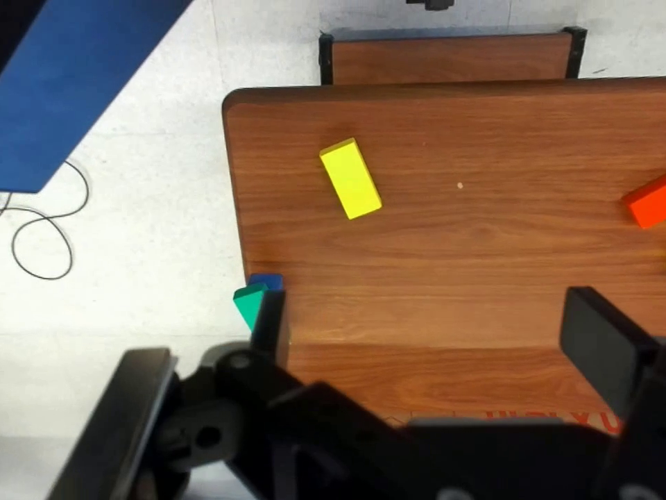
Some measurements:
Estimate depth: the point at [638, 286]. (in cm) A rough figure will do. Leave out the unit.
46
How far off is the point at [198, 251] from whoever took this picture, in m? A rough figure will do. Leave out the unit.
1.36
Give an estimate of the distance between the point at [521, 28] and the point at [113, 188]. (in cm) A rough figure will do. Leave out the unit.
100
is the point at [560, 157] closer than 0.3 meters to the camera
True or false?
False.
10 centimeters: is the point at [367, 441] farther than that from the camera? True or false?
False.
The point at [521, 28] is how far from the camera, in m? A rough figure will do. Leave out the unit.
1.03
